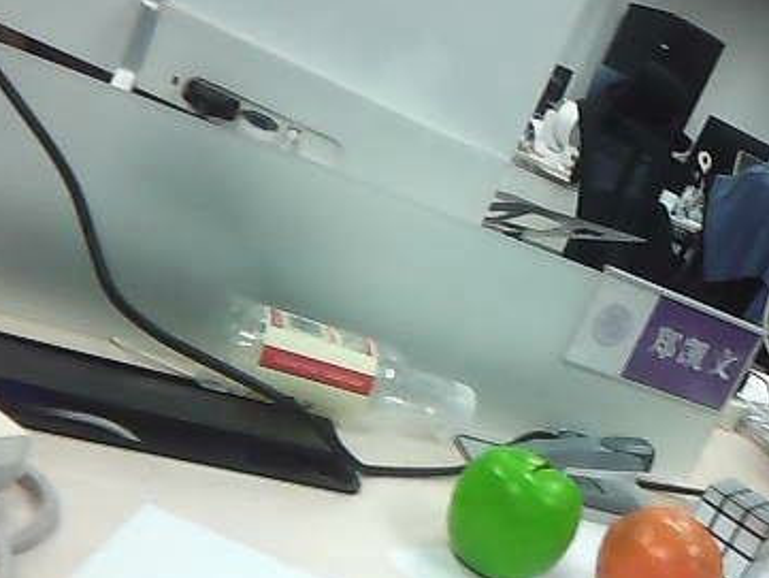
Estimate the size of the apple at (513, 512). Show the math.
True span ≈ 7.7 cm
Edges: (475, 570), (547, 462)
Span in the image = √((547 - 475)² + (570 - 462)²) = 130 px
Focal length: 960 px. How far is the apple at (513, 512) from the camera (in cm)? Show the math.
Depth = focal length × true span / span in the image = 960 × 7.7 / 130 = 56.9 cm
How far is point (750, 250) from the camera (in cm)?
352.7
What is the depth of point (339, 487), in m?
0.608
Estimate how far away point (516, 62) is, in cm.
83.6
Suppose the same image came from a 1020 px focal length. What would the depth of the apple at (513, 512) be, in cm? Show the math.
Depth = focal length × true span / span in the image = 1020 × 7.7 / 130 = 60.4 cm
